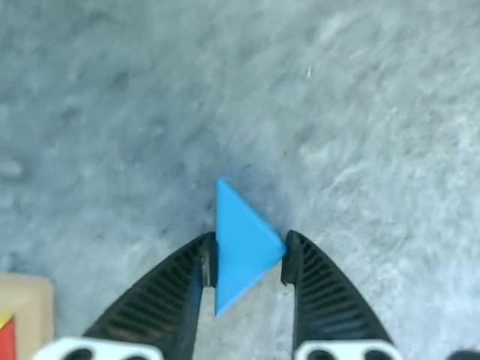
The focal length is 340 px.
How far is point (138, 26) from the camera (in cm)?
12.5
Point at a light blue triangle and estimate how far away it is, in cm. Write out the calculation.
Position in the image: (241, 251)
Edges: (216, 247), (285, 247)
Span in the image = 285 - 216 = 69 px
Physical span ~ 2.4 cm
Distance from the camera = focal length * physical span / span in the image = 340 * 2.4 / 69 = 11.8 cm
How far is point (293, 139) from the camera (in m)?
0.13
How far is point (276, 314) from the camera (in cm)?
14.4
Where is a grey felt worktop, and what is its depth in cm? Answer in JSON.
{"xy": [360, 112], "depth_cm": 13.1}
